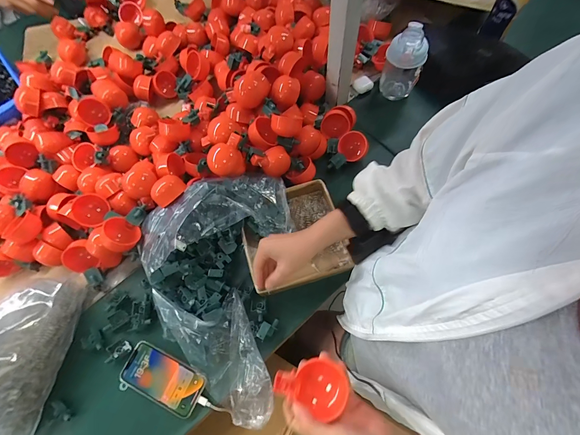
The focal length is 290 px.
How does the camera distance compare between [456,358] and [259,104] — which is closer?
[456,358]

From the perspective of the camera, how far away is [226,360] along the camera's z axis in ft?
1.66

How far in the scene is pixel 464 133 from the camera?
285 mm

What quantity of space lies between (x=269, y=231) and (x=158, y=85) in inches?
19.18

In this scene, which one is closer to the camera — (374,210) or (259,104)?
(374,210)

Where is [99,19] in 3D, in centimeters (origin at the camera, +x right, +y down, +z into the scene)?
(-53.6, -55.5, 83.4)

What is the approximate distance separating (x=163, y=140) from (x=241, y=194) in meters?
0.23

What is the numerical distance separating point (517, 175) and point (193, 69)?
744 millimetres

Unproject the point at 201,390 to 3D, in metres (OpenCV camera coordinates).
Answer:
(-0.153, 0.299, 0.502)

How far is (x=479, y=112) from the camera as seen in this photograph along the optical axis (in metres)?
0.27

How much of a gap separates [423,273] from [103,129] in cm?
70.7

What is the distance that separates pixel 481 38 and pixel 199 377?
92.2 cm

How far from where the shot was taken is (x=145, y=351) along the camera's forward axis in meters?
0.53

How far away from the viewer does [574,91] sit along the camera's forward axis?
18.6 cm

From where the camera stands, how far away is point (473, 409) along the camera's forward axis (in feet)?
0.71

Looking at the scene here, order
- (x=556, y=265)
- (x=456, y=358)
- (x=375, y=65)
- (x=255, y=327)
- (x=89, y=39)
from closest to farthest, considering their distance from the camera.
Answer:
(x=556, y=265) → (x=456, y=358) → (x=255, y=327) → (x=375, y=65) → (x=89, y=39)

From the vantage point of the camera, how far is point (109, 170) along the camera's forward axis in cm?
64.5

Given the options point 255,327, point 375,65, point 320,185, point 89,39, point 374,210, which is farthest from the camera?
point 89,39

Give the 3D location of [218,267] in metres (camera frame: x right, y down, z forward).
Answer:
(-0.139, 0.098, 0.569)

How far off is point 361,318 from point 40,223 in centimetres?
63.0

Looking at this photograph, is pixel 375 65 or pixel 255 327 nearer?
pixel 255 327

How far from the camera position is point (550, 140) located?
0.648ft

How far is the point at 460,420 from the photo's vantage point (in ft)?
0.74
